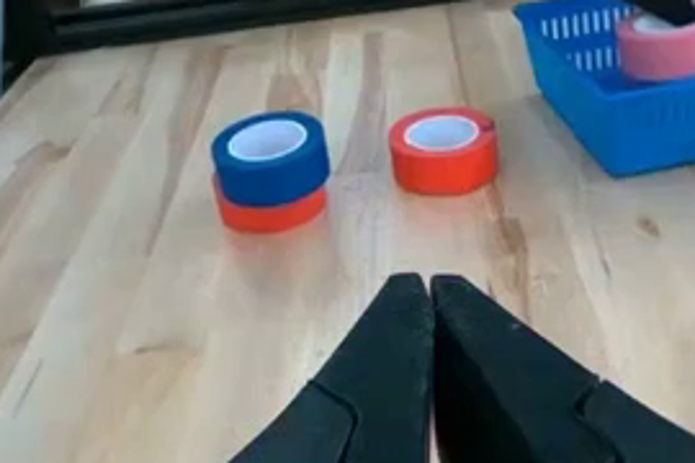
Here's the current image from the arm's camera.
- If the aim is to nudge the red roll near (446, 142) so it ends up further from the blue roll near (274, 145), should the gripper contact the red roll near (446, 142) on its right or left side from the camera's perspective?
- left
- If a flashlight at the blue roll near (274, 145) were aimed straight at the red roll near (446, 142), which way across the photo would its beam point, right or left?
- right
